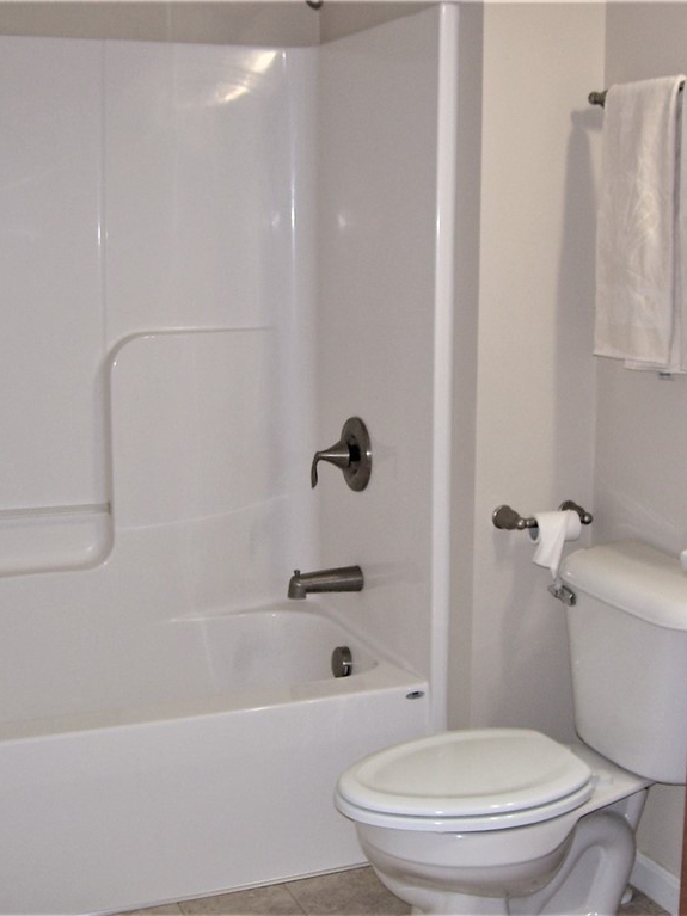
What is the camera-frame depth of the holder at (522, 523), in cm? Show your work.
Edge pixels: (491, 521), (591, 514)
Real span parallel to the image plane ≈ 20.4 cm
Apparent span = √((591 − 491)² + (521 − 514)²) = 100 px
Focal length ≈ 1270 px
Depth = focal length × real span / apparent span = 1270 × 20.4 / 100 = 259.1 cm
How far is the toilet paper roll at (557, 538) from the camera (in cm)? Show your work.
Edge pixels: (555, 510), (555, 574)
Real span parallel to the image plane ≈ 13.0 cm
Apparent span = 574 − 510 = 64 px
Depth = focal length × real span / apparent span = 1270 × 13.0 / 64 = 258.0 cm
